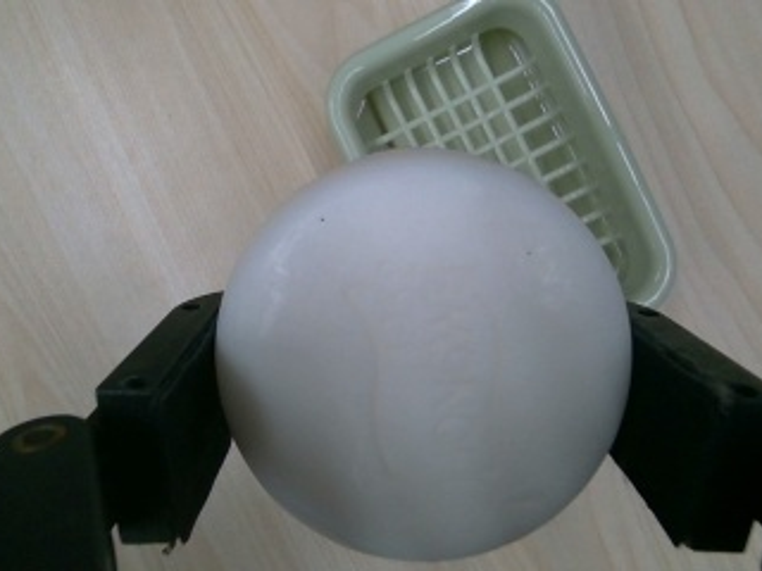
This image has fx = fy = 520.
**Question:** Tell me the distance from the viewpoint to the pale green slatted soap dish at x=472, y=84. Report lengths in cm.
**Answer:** Maybe 18.5 centimetres.

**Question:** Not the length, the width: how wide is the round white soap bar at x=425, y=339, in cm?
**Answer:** Around 6.0 centimetres across.

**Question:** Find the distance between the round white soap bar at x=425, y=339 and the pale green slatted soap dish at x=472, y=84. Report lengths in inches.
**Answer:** The distance is about 5.6 inches.

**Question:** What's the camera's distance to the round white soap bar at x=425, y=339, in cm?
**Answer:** That's 7.0 centimetres.

